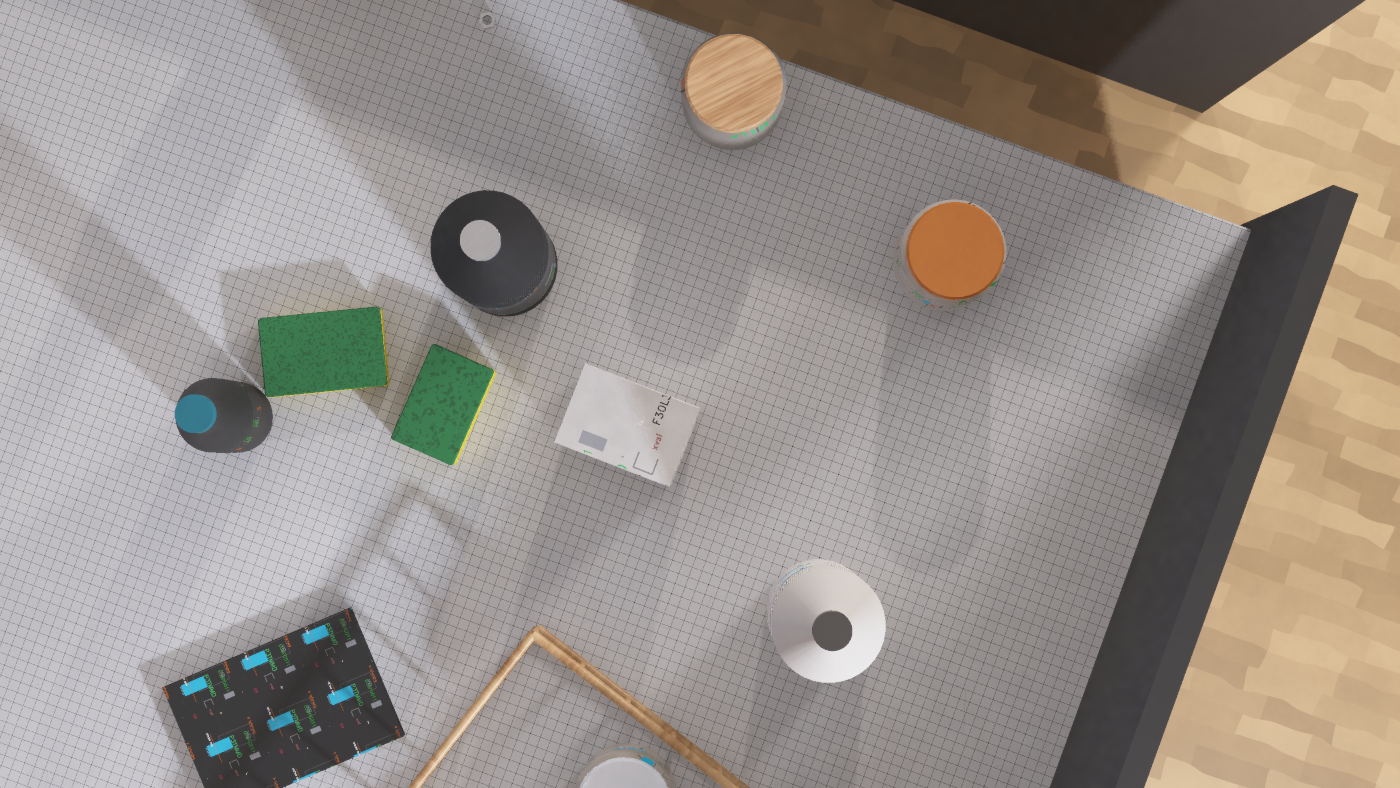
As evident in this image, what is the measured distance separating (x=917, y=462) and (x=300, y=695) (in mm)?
555

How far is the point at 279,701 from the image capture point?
2.69 m

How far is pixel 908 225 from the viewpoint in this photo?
8.517 feet

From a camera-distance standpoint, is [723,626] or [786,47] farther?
[786,47]

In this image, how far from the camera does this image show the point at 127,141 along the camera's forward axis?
2.72m

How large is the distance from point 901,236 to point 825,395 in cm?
16.3

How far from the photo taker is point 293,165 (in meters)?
2.72

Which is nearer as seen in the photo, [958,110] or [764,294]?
[764,294]

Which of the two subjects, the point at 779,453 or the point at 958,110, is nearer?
the point at 779,453

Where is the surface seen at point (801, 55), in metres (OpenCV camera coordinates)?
(0.113, -0.377, 3.567)

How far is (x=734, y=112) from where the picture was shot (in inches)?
101.83

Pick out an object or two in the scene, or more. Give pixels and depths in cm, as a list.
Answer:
- jar [733, 91]: 258.7 cm
- sponge [443, 404]: 267.3 cm

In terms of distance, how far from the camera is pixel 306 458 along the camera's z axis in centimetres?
271.1

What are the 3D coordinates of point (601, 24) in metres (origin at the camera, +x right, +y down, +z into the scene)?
(-0.083, -0.313, 2.717)

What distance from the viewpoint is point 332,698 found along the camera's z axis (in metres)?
2.69

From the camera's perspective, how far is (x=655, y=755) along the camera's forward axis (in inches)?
105.24

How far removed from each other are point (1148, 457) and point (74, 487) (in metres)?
0.91

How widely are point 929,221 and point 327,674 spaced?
633 mm
